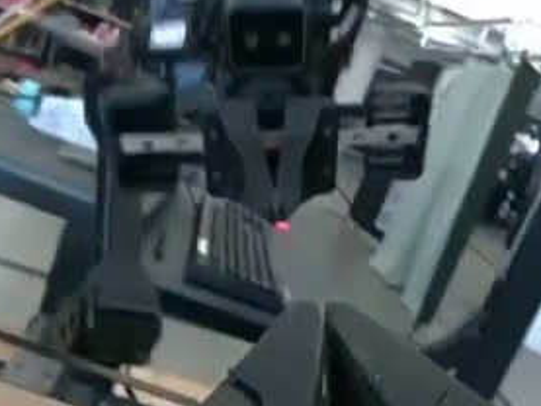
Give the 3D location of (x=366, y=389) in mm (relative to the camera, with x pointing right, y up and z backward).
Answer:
(12, -23, -77)

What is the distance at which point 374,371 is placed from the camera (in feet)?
0.254

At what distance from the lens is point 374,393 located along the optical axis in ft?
0.240

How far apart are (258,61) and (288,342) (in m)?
0.284

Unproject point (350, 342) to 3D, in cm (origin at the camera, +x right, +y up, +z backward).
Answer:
(1.1, -1.9, -8.6)

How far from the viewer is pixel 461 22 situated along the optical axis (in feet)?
11.926

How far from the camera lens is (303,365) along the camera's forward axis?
78 mm

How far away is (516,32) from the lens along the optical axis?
11.902 ft

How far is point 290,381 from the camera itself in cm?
7.3

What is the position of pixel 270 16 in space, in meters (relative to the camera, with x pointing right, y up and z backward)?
(0.000, 0.100, -0.342)

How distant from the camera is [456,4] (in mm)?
3625

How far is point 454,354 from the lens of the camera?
624 mm

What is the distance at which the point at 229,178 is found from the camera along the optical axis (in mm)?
352
